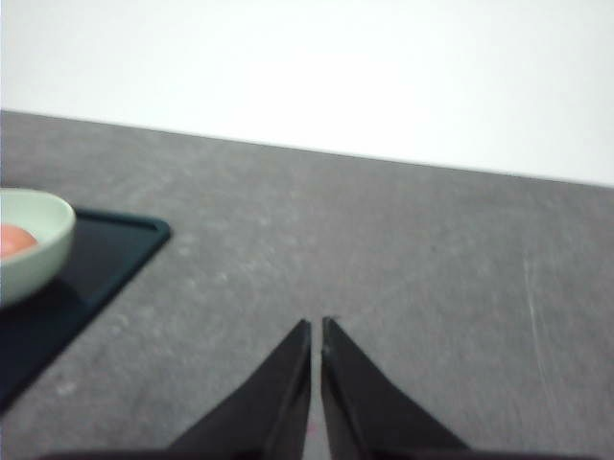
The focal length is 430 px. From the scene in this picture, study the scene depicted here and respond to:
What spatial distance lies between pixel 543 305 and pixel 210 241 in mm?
319

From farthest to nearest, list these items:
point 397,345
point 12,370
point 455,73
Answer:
point 455,73
point 397,345
point 12,370

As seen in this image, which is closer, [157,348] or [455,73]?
[157,348]

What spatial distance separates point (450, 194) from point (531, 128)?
185mm

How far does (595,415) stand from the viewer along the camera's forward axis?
28.6 centimetres

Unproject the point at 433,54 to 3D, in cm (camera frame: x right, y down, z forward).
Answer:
(17.2, -25.5, 63.6)

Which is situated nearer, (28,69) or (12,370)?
(12,370)

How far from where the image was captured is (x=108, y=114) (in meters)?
0.75

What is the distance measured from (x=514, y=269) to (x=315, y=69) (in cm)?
41.9

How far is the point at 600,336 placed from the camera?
35.8cm

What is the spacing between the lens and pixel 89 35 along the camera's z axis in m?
0.69

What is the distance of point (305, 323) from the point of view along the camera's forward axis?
4.72 inches

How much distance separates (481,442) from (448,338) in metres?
0.09

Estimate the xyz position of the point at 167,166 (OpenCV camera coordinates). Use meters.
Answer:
(-0.205, -0.087, 0.603)

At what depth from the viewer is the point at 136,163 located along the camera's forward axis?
1.982 feet

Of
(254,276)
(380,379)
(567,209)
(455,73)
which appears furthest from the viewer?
(455,73)

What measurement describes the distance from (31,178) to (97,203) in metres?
0.12

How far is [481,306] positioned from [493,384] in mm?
92

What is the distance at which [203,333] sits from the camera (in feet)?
1.06

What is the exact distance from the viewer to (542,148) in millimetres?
675

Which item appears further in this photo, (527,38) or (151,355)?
(527,38)

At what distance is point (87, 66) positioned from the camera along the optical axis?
71.8cm

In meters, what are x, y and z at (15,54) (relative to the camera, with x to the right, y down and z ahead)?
(-0.502, -0.293, 0.725)
